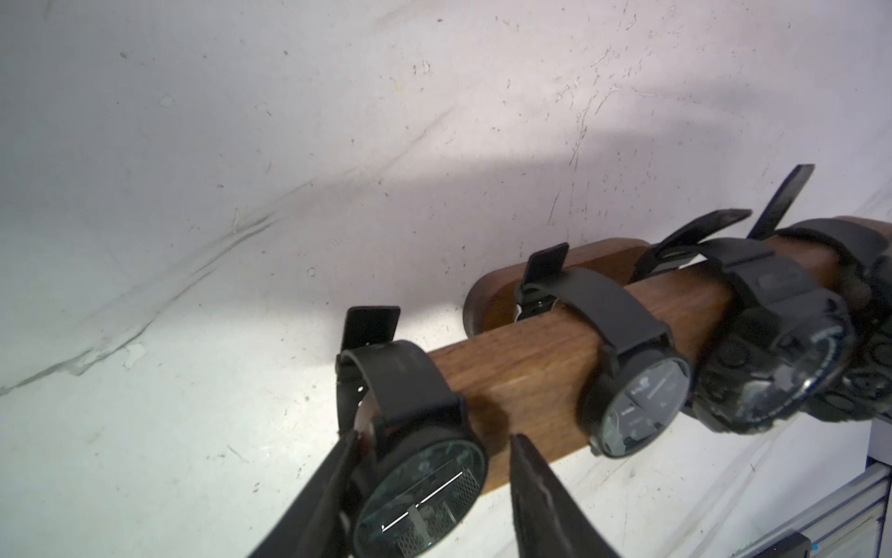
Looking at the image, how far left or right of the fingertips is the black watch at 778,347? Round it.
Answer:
right 5 in
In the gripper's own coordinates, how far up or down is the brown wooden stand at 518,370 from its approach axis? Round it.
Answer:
up 1 in
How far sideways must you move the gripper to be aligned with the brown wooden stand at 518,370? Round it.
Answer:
right 1 in
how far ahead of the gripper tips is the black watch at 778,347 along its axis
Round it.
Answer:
1 in
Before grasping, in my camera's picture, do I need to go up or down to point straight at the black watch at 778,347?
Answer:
up
